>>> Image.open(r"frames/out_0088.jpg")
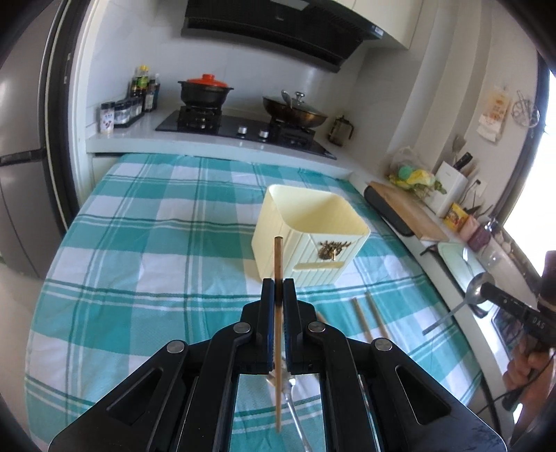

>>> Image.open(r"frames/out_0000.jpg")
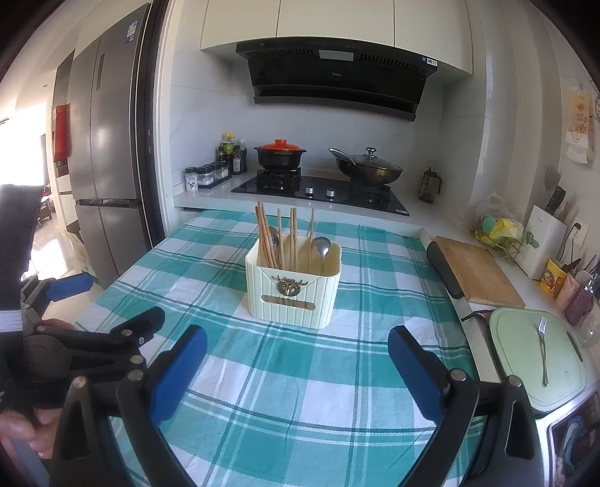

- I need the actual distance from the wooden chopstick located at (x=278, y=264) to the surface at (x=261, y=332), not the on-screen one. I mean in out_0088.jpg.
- Roughly 6.8 cm.
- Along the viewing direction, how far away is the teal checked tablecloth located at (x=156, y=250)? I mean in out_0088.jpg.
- Its depth is about 32.7 cm.
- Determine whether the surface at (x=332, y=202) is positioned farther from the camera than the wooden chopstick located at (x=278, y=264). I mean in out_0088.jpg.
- yes
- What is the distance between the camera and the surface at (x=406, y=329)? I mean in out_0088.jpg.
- The camera is 34.1 cm from the surface at (x=406, y=329).
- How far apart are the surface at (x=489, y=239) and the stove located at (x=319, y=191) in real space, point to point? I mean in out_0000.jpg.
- ~75.4 cm
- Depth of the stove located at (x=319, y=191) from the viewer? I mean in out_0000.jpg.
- 99.4 cm from the camera.
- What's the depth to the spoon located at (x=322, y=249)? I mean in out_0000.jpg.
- About 44.5 cm from the camera.
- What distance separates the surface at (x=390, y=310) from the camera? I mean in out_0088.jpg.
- The camera is 37.3 cm from the surface at (x=390, y=310).
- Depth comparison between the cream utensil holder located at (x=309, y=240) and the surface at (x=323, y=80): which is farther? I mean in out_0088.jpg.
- I'd go with the surface at (x=323, y=80).
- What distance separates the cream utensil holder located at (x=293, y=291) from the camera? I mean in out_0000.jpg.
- Depth: 37.9 cm.
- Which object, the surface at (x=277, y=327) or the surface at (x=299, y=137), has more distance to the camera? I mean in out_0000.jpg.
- The surface at (x=299, y=137), it's more distant.
